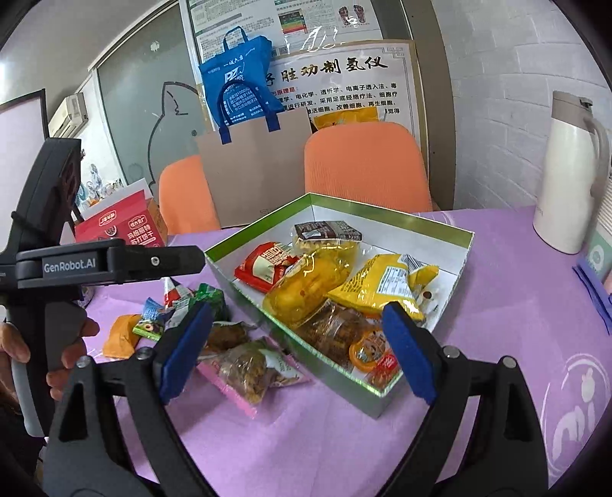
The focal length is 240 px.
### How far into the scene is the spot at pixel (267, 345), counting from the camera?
Its depth is about 8.0 in.

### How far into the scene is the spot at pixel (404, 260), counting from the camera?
Its depth is about 8.2 in.

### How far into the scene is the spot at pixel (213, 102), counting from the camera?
Its depth is about 30.2 in.

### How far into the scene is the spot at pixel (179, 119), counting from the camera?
Its depth is about 39.8 in.

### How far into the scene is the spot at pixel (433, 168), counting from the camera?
Its depth is about 34.5 in.

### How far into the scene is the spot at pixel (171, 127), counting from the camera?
Its depth is about 41.0 in.

